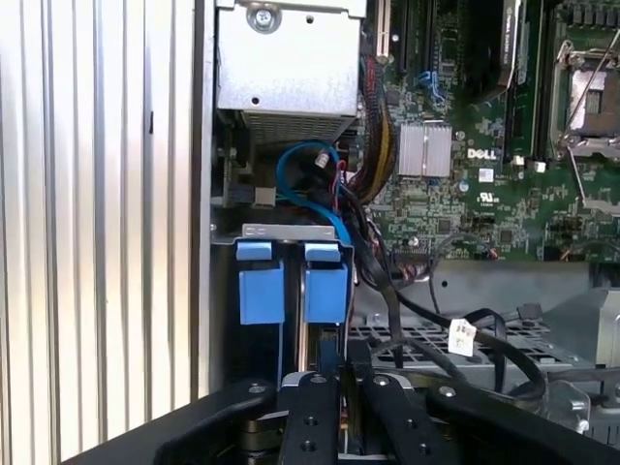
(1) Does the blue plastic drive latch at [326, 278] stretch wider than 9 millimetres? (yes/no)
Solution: Yes.
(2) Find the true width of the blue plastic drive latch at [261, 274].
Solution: Roughly 21 millimetres.
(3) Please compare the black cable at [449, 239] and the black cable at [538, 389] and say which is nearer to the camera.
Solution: The black cable at [538, 389].
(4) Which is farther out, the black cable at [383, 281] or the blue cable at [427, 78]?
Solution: The blue cable.
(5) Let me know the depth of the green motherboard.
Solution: Roughly 333 millimetres.
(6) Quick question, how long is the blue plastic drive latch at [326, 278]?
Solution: Roughly 39 millimetres.
